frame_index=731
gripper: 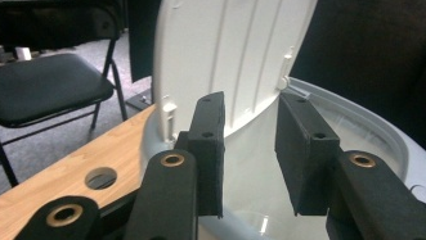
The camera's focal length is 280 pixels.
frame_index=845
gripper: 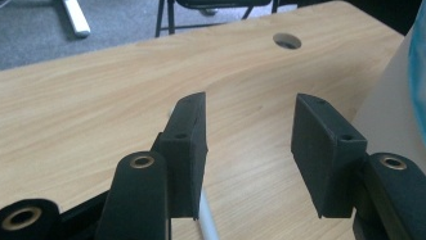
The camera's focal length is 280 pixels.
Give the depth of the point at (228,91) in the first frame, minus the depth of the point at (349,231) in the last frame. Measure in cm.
-4.0 centimeters.
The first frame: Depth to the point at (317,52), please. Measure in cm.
115.0 centimeters.
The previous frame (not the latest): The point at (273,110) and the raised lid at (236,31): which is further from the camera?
The point at (273,110).
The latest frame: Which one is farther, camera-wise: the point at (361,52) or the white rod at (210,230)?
The point at (361,52).
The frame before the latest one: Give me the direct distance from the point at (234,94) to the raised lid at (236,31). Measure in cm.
5.7 centimeters.
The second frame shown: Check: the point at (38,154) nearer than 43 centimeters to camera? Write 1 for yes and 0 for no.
1
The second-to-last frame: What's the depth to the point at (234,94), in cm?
22.7 centimeters.
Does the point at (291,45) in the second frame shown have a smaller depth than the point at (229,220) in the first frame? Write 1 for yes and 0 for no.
0
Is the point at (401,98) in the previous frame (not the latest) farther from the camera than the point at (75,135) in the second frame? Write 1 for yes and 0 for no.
1
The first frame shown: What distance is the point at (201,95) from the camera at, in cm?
19.3 centimeters.
